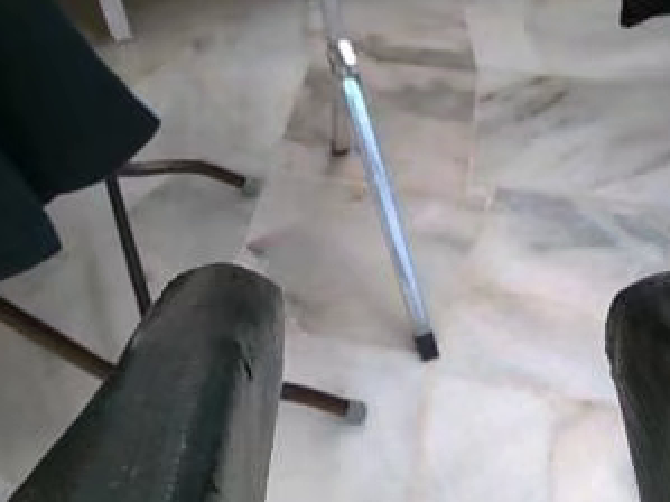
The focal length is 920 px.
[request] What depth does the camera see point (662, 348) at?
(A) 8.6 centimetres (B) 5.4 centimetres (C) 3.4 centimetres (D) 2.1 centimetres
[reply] A
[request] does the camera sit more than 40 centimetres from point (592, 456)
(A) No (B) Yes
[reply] B
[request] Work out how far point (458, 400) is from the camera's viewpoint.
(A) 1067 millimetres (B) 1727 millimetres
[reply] A
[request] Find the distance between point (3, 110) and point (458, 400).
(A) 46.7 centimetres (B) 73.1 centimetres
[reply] B
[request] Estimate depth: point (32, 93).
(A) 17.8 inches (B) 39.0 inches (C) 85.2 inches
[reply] A
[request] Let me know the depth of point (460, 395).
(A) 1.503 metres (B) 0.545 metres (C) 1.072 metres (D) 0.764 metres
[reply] C
